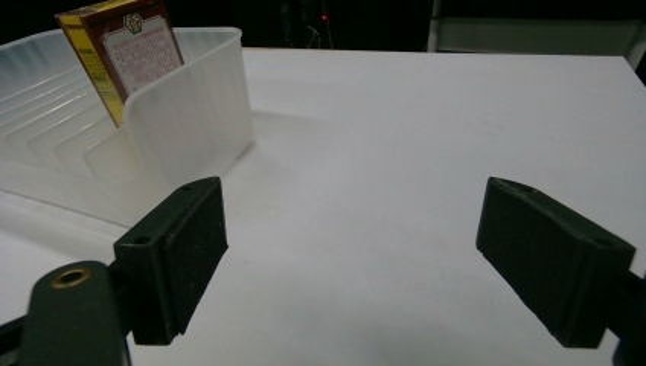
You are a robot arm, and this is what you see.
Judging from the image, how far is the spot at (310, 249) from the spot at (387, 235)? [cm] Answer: 4.7 centimeters.
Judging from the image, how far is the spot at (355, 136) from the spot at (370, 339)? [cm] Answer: 17.4 centimeters.
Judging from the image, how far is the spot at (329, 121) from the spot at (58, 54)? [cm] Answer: 27.0 centimeters.
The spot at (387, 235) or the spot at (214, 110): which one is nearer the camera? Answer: The spot at (387, 235).
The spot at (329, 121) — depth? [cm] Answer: 30.9 centimeters.
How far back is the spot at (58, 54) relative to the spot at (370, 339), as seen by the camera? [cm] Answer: 16.3 centimeters.
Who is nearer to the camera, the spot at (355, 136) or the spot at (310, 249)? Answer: The spot at (310, 249).
